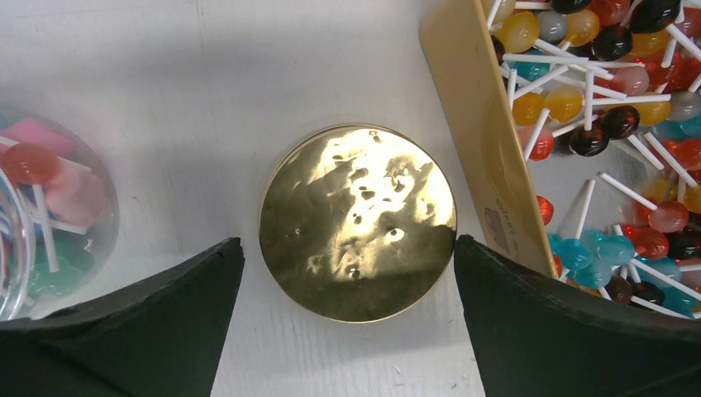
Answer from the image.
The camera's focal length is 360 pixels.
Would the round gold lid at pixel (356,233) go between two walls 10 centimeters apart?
yes
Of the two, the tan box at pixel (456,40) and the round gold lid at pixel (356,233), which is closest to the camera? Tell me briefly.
Going with the tan box.
